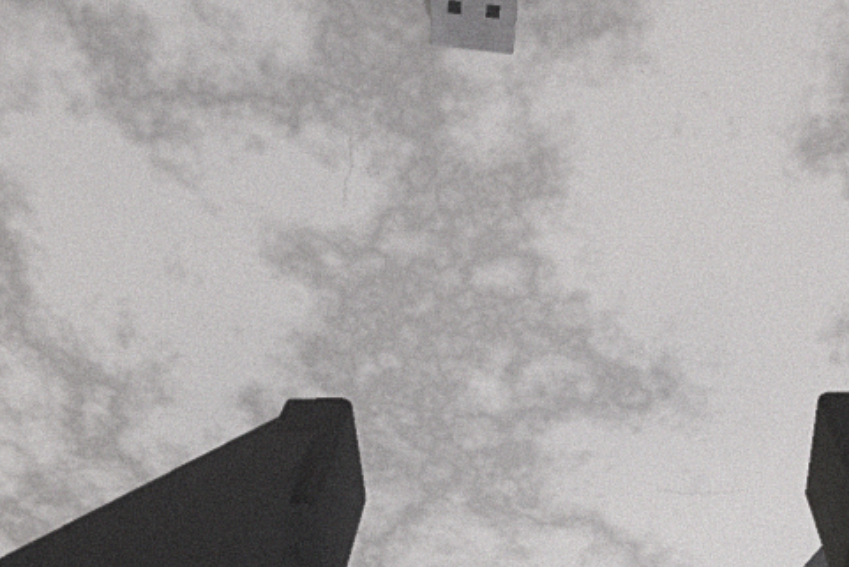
* **sideways alignment to the point at (59, 348) (inches; use signs: + is left):** 3.6
* **gripper advance to level with the point at (59, 348) (inches):** 2.3
* **lateral correction for the point at (329, 389):** left
